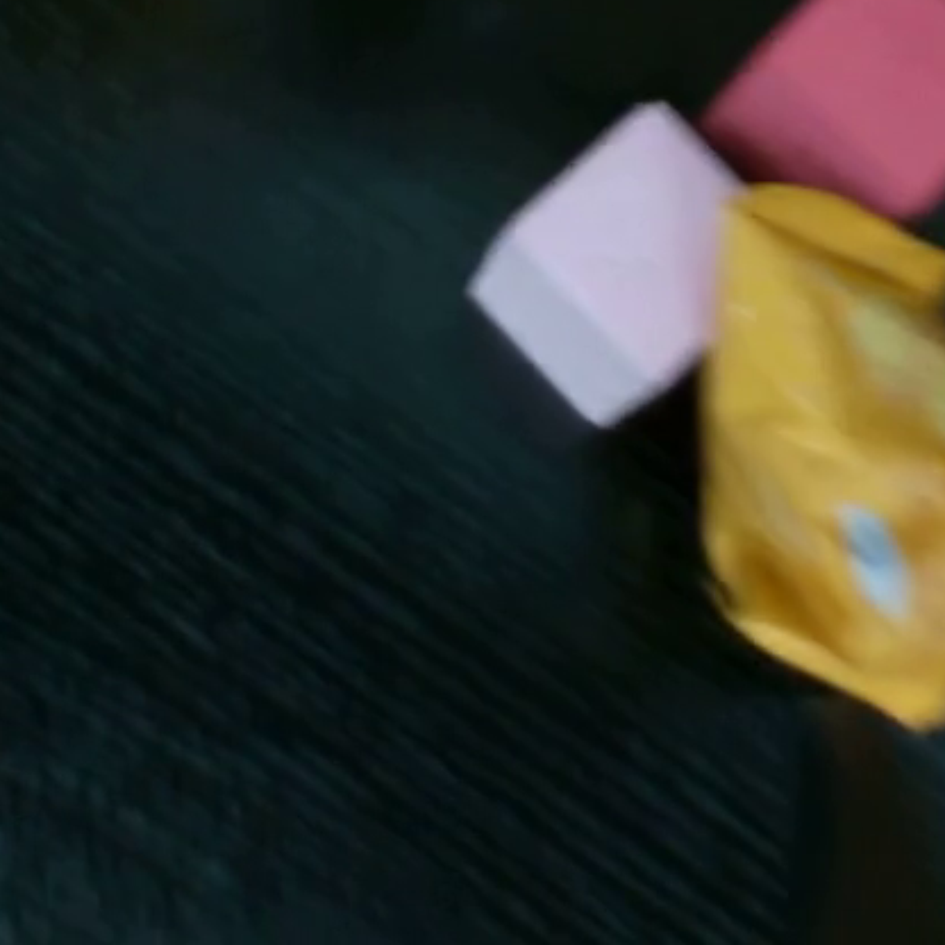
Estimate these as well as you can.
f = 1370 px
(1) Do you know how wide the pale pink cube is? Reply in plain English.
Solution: The pale pink cube: about 48 millimeters.
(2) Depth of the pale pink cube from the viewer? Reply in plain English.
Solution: Approximately 229 millimeters.
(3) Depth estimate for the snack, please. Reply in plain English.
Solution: 219 millimeters.
